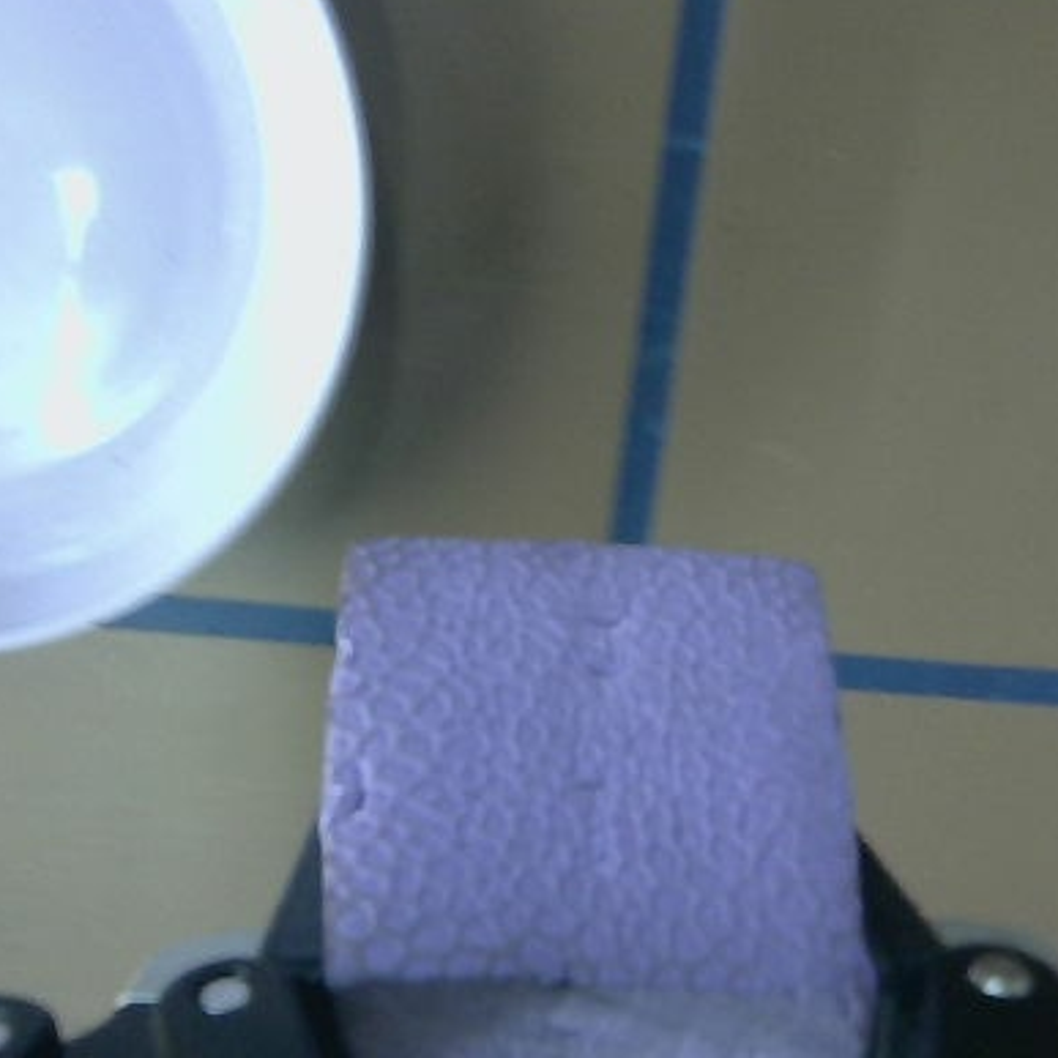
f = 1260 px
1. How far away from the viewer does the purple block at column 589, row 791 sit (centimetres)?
12.3 centimetres or so.
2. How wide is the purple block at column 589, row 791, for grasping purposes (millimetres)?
It's about 52 millimetres across.
